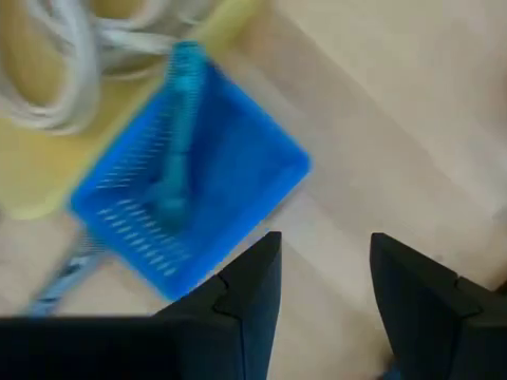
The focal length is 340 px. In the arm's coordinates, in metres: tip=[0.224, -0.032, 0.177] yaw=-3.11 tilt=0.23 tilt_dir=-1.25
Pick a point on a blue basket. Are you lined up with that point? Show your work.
Blue basket: pixel (250, 164)
Going straight down, the gripper lands at: (323, 177)
Error right in the picture ≈ -0.064 m
Error up in the picture ≈ 0.012 m
Picture right, in the arm's axes = (cos(yaw), sin(yaw)) = (cos(-3.11), sin(-3.11)) = (-1.000, -0.032)
Picture up, in the arm's axes = (-sin(yaw), cos(yaw)) = (0.032, -1.000)
Move = error right × picture right + error up × picture up = -0.064 × (-1.000, -0.032) + 0.012 × (0.032, -1.000) = (0.064, -0.010) m
Goal = tip + move = (0.224, -0.032) + (0.064, -0.010) = (0.288, -0.042) m
Length of the move = √(0.064² + (-0.010)²) = 0.065 m
Lined up (within 0.02 m)? 0.065 ≥ 0.02, so no
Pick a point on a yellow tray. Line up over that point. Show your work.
Yellow tray: pixel (25, 165)
Going straight down, the gripper lands at: (323, 177)
Error right in the picture ≈ -0.273 m
Error up in the picture ≈ 0.010 m
Picture right, in the arm's axes = (cos(yaw), sin(yaw)) = (cos(-3.11), sin(-3.11)) = (-1.000, -0.032)
Picture up, in the arm's axes = (-sin(yaw), cos(yaw)) = (0.032, -1.000)
Move = error right × picture right + error up × picture up = -0.273 × (-1.000, -0.032) + 0.010 × (0.032, -1.000) = (0.273, -0.001) m
Goal = tip + move = (0.224, -0.032) + (0.273, -0.001) = (0.497, -0.033) m
Length of the move = √(0.273² + (-0.001)²) = 0.273 m
Lined up to begin with (within 0.02 m)? 0.273 ≥ 0.02, so no
